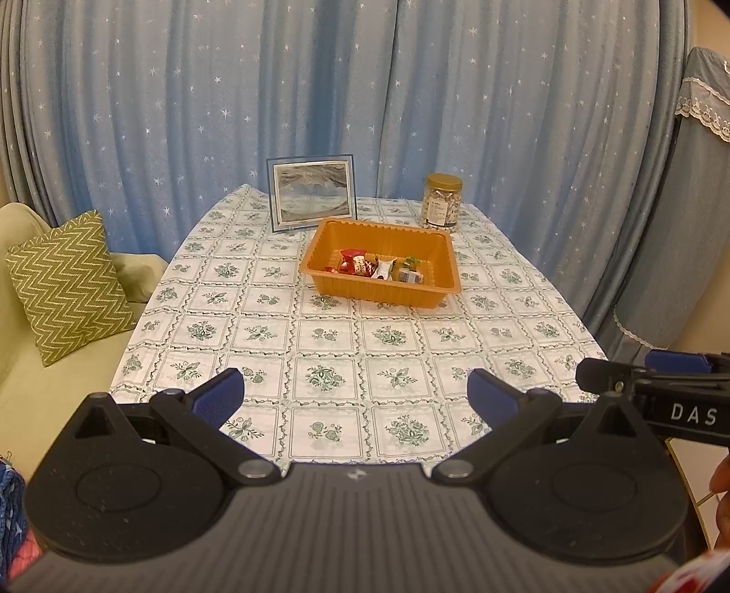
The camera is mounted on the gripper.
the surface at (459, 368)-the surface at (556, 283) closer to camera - the surface at (459, 368)
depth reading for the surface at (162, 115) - 83 cm
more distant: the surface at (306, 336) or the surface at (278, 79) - the surface at (278, 79)
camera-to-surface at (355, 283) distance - 57 cm
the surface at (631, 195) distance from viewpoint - 107 cm
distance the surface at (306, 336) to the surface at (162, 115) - 87 cm
